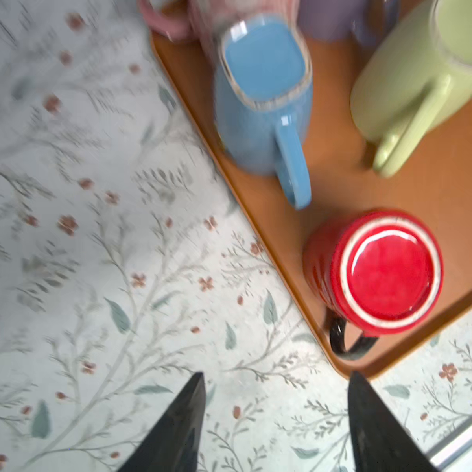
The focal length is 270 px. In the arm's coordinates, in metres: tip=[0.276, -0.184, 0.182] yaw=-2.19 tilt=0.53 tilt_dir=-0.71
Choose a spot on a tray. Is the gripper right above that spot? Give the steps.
Tray: pixel (465, 184)
Where the gripper would land: (263, 303)
Error right in the picture ≈ 0.209 m
Error up in the picture ≈ 0.112 m
Picture right, in the arm's axes = (cos(yaw), sin(yaw)) = (cos(-2.19), sin(-2.19)) = (-0.580, -0.814)
Picture up, in the arm's axes = (-sin(yaw), cos(yaw)) = (0.814, -0.580)
Move = error right * picture right + error up * picture up = 0.209 * (-0.580, -0.814) + 0.112 * (0.814, -0.580) = (-0.030, -0.235) m
New position = tip + move = (0.276, -0.184) + (-0.030, -0.235) = (0.246, -0.419) m
Length of the move = sqrt((-0.030)^2 + (-0.235)^2) = 0.237 m
Lined up (within 0.02 m)? 0.237 >= 0.02, so no
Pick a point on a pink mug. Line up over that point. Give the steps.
Pink mug: pixel (216, 22)
Where the gripper would land: (263, 303)
Error right in the picture ≈ -0.035 m
Error up in the picture ≈ 0.199 m
Picture right, in the arm's axes = (cos(yaw), sin(yaw)) = (cos(-2.19), sin(-2.19)) = (-0.580, -0.814)
Picture up, in the arm's axes = (-sin(yaw), cos(yaw)) = (0.814, -0.580)
Move = error right * picture right + error up * picture up = -0.035 * (-0.580, -0.814) + 0.199 * (0.814, -0.580) = (0.182, -0.087) m
New position = tip + move = (0.276, -0.184) + (0.182, -0.087) = (0.458, -0.271) m
Length of the move = sqrt(0.182^2 + (-0.087)^2) = 0.202 m
Lined up already (within 0.02 m)? 0.202 >= 0.02, so no
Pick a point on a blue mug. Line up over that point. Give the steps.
Blue mug: pixel (263, 74)
Where the gripper would land: (263, 303)
Error right in the picture ≈ -0.002 m
Error up in the picture ≈ 0.142 m
Picture right, in the arm's axes = (cos(yaw), sin(yaw)) = (cos(-2.19), sin(-2.19)) = (-0.580, -0.814)
Picture up, in the arm's axes = (-sin(yaw), cos(yaw)) = (0.814, -0.580)
Move = error right * picture right + error up * picture up = -0.002 * (-0.580, -0.814) + 0.142 * (0.814, -0.580) = (0.117, -0.081) m
New position = tip + move = (0.276, -0.184) + (0.117, -0.081) = (0.393, -0.265) m
Length of the move = sqrt(0.117^2 + (-0.081)^2) = 0.142 m
Lined up already (within 0.02 m)? 0.142 >= 0.02, so no
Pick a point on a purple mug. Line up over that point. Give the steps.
Purple mug: pixel (328, 18)
Where the gripper would land: (263, 303)
Error right in the picture ≈ 0.058 m
Error up in the picture ≈ 0.243 m
Picture right, in the arm's axes = (cos(yaw), sin(yaw)) = (cos(-2.19), sin(-2.19)) = (-0.580, -0.814)
Picture up, in the arm's axes = (-sin(yaw), cos(yaw)) = (0.814, -0.580)
Move = error right * picture right + error up * picture up = 0.058 * (-0.580, -0.814) + 0.243 * (0.814, -0.580) = (0.164, -0.188) m
New position = tip + move = (0.276, -0.184) + (0.164, -0.188) = (0.440, -0.372) m
Length of the move = sqrt(0.164^2 + (-0.188)^2) = 0.249 m
Lined up already (within 0.02 m)? 0.249 >= 0.02, so no
